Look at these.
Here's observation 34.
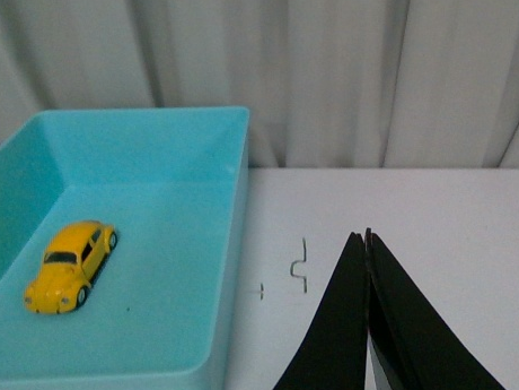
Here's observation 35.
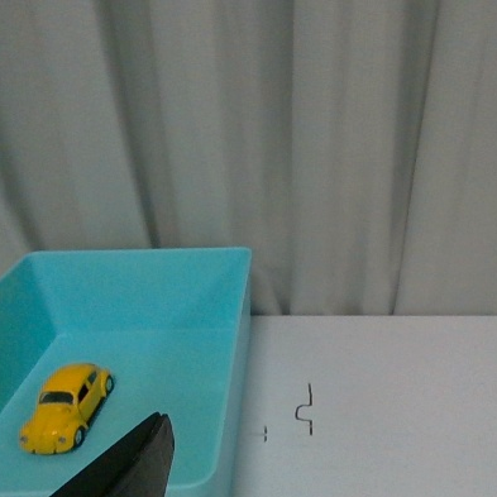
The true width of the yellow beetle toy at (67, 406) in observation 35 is 4.5 cm.
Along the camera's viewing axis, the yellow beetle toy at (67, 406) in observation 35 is 41.5 cm out.
